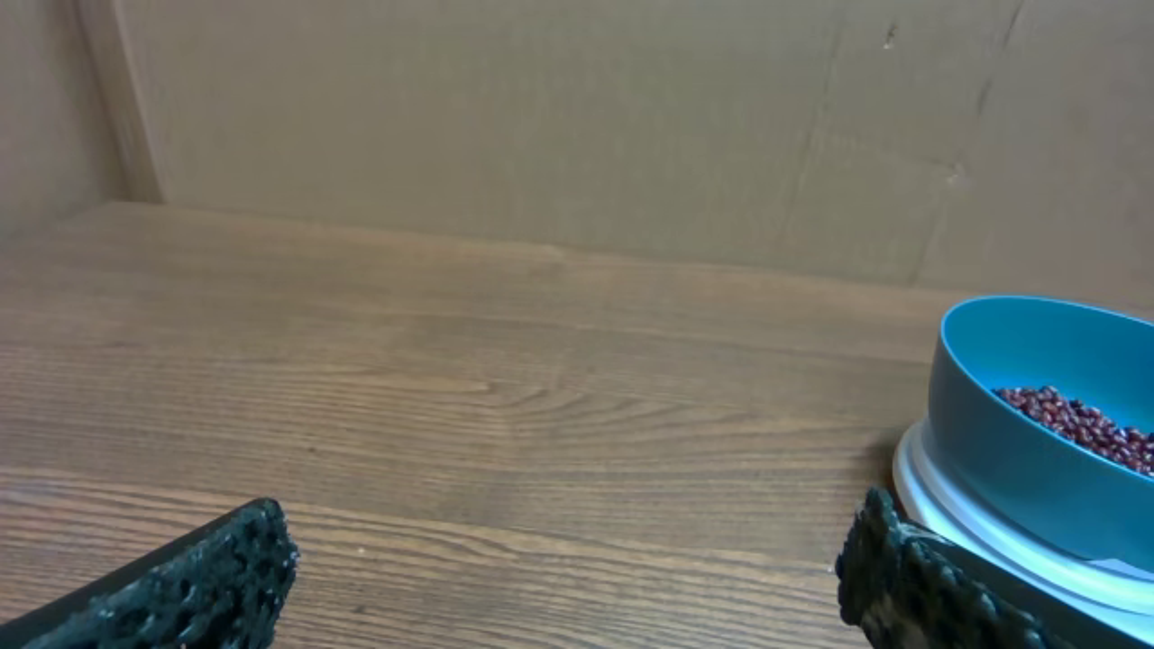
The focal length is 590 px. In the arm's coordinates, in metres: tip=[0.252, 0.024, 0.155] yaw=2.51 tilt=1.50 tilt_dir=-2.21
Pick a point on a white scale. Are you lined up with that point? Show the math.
White scale: pixel (1104, 586)
Going straight down, the gripper lands: below the image
Offset right in the image ≈ 0.243 m
Offset up in the image ≈ 0.098 m
Image right, in the arm's axes = (cos(yaw), sin(yaw)) = (cos(2.51), sin(2.51)) = (-0.807, 0.590)
Image up, in the arm's axes = (-sin(yaw), cos(yaw)) = (-0.590, -0.807)
Move = offset right × image right + offset up × image up = 0.243 × (-0.807, 0.590) + 0.098 × (-0.590, -0.807) = (-0.254, 0.064) m
Target = tip + move = (0.252, 0.024) + (-0.254, 0.064) = (-0.002, 0.088) m
Distance to move = √((-0.254)² + 0.064²) = 0.262 m
Lined up (within 0.02 m)? 0.262 ≥ 0.02, so no
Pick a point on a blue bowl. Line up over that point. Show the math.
Blue bowl: pixel (1016, 341)
Going straight down, the gripper lands: below the image
Offset right in the image ≈ 0.272 m
Offset up in the image ≈ 0.233 m
Image right, in the arm's axes = (cos(yaw), sin(yaw)) = (cos(2.51), sin(2.51)) = (-0.807, 0.590)
Image up, in the arm's axes = (-sin(yaw), cos(yaw)) = (-0.590, -0.807)
Move = offset right × image right + offset up × image up = 0.272 × (-0.807, 0.590) + 0.233 × (-0.590, -0.807) = (-0.357, -0.028) m
Target = tip + move = (0.252, 0.024) + (-0.357, -0.028) = (-0.105, -0.004) m
Distance to move = √((-0.357)² + (-0.028)²) = 0.358 m
Lined up before moving (within 0.02 m)? 0.358 ≥ 0.02, so no
